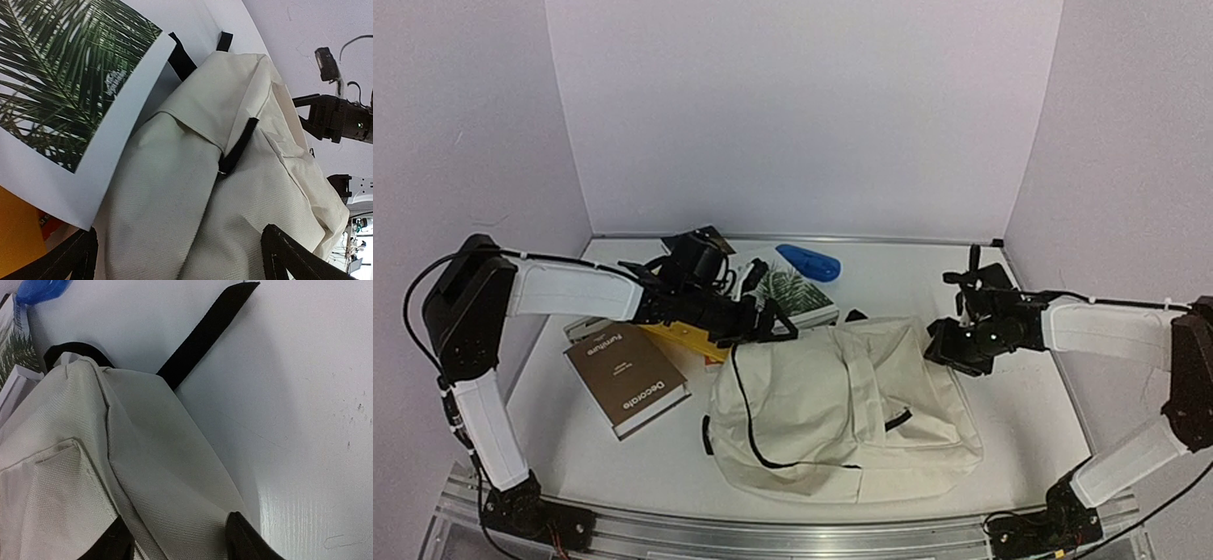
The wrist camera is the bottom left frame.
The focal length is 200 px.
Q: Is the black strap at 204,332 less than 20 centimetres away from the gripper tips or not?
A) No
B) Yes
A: B)
